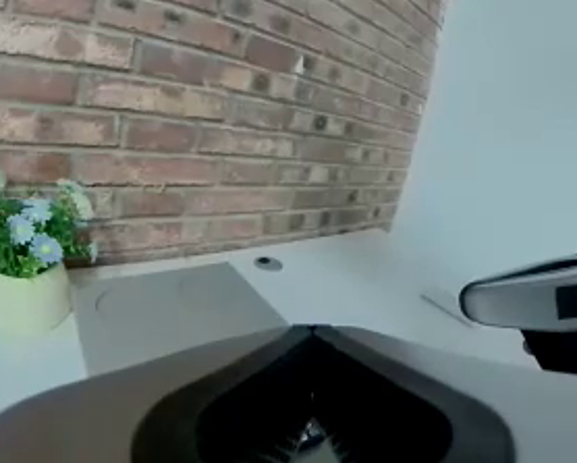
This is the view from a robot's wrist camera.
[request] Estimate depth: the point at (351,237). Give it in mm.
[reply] 873
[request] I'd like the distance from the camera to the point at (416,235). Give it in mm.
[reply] 994
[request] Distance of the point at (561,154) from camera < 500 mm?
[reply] No
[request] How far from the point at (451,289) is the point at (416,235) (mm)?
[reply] 332
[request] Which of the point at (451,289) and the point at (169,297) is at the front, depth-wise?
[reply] point at (169,297)
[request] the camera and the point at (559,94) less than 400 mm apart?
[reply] No
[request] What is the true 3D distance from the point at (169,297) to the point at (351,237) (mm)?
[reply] 576
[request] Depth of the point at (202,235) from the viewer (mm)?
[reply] 608
